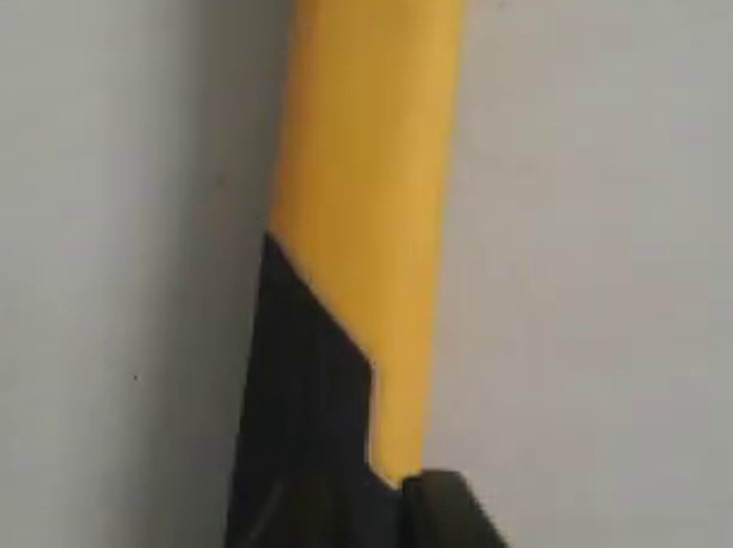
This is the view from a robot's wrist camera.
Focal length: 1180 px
Question: Is pixel (80, 101) at a shallower depth than the yellow handle at (386, 65)? Write 1 for yes and 0 for no.
Answer: 0

Question: Give the depth of pixel (372, 252) relative to the camera. Roughly is fine. Don't use digits.
Answer: Seventeen centimetres.

Question: depth from camera for pixel (178, 230)
Roughly is fine. Don't use digits.
Answer: Nineteen centimetres.

Question: How far back from the lens is pixel (506, 80)? Roughly is fine. Don't use digits.
Answer: Eighteen centimetres.

